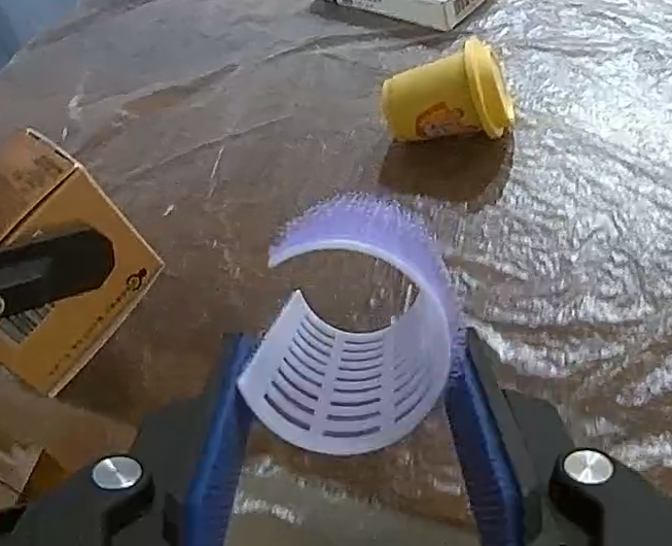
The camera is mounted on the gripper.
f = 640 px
### Depth-wise, the spot at (174, 71) or the hair roller at (352, 363): which comes first? Format: JSON
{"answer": "hair roller at (352, 363)"}

### I'm checking: the spot at (624, 132) further than 50 cm from the camera? Format: JSON
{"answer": false}

### Work out which of the spot at (543, 185) and the spot at (611, 306) is closer to the camera. Format: JSON
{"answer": "spot at (611, 306)"}

### Checking: how far is the spot at (200, 357) from my camera right now, in cm? Format: JSON
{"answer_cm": 22.9}

### Tell me the distance from the camera to the spot at (446, 118). (in cm) Format: JSON
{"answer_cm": 24.3}

### Tell me the distance from the camera to the spot at (187, 356). (in cm) Format: JSON
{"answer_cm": 23.2}

### Taking depth into account, what's the distance between the spot at (543, 185) and the hair roller at (352, 363), in cm? Format: JSON
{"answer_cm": 13.2}

